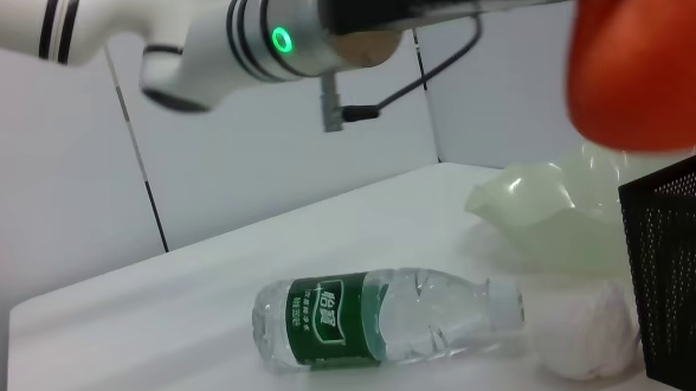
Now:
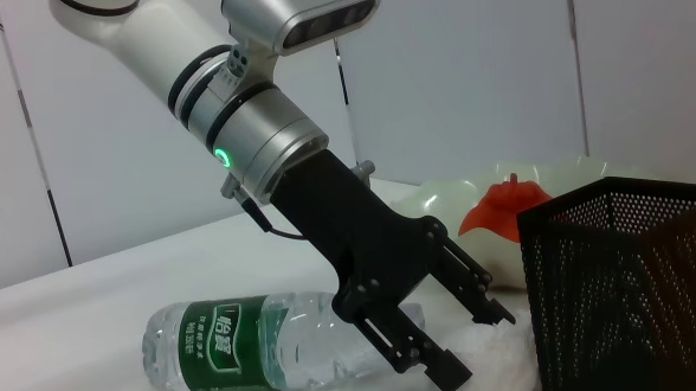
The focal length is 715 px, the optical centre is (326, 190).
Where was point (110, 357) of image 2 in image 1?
[216, 333]
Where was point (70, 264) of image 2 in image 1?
[166, 250]
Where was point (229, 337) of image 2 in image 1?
[333, 310]
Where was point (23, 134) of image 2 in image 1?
[121, 128]
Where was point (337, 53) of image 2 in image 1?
[416, 40]
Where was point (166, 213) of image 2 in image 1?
[253, 201]
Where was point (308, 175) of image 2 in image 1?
moved
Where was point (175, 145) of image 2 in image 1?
[261, 135]
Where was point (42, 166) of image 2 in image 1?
[139, 158]
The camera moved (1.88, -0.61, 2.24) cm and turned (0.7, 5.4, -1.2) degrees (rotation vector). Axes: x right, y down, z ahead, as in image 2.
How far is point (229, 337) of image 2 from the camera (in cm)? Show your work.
In image 1: (333, 310)
Lens distortion: small
With the camera's turn undone = (333, 310) rotated by (-0.7, -5.4, 1.2) degrees = (263, 319)
Parallax in x = 263 − 229 = 34 px
Pixels from centre = 263 − 326 = -63 px
Depth = (focal length × move right − pixels from centre × move ahead) ÷ parallax = (715 × 1.88 − (-63) × 2.24) ÷ 34 = (1344.2 − (-141.12)) ÷ 34 = 1485.32 ÷ 34 = 43.7 cm
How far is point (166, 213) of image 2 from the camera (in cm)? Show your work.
In image 1: (253, 201)
Lens distortion: small
With the camera's turn undone = (253, 201) rotated by (-0.7, -5.4, 1.2) degrees = (184, 208)
Parallax in x = 184 − 166 = 18 px
Pixels from centre = 184 − 326 = -142 px
Depth = (focal length × move right − pixels from centre × move ahead) ÷ parallax = (715 × 1.88 − (-142) × 2.24) ÷ 18 = (1344.2 − (-318.08)) ÷ 18 = 1662.28 ÷ 18 = 92.3 cm
